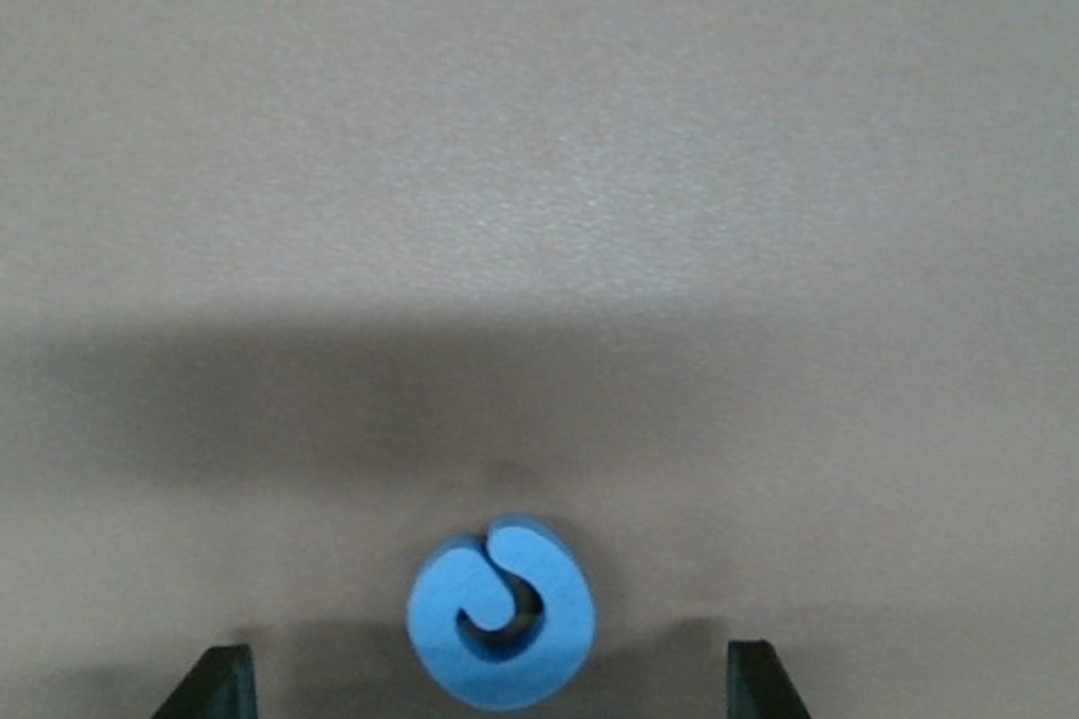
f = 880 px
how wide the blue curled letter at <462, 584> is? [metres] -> 0.030
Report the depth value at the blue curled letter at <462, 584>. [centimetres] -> 14.7
